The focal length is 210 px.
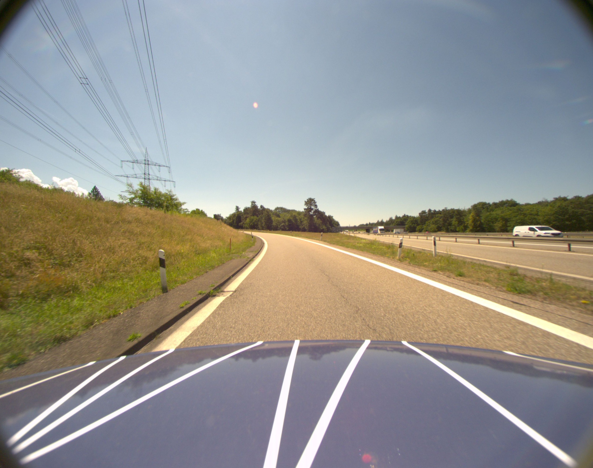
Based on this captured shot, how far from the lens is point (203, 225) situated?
22886 mm

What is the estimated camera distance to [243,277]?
7.95m

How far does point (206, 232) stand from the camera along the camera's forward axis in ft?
65.5

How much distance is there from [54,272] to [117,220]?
22.0 feet

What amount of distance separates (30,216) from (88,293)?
4.46 m

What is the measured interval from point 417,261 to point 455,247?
11.7m

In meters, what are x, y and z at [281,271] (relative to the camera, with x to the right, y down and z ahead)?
(-0.65, 1.47, 8.66)

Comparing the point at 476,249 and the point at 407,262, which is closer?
the point at 407,262

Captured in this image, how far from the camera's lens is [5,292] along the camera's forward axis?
394 cm

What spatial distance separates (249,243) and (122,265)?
1612 cm

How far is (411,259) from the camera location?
30.7 ft

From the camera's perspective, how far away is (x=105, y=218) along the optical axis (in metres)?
10.1

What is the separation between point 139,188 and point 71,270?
25042 millimetres

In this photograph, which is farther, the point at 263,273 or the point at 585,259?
the point at 585,259

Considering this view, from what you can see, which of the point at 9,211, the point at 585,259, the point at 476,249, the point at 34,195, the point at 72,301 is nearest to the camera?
the point at 72,301

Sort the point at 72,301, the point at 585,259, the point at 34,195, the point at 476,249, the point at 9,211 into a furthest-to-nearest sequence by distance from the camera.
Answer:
the point at 476,249, the point at 585,259, the point at 34,195, the point at 9,211, the point at 72,301

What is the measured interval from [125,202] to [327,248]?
2579 centimetres

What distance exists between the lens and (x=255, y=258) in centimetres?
1312

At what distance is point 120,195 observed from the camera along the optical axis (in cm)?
2502

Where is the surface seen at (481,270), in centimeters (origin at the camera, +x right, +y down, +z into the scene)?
(623, 116, 704)

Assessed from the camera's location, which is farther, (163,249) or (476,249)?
(476,249)

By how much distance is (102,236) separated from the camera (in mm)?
8538

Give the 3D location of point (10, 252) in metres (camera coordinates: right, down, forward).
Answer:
(-7.01, 0.40, 5.08)
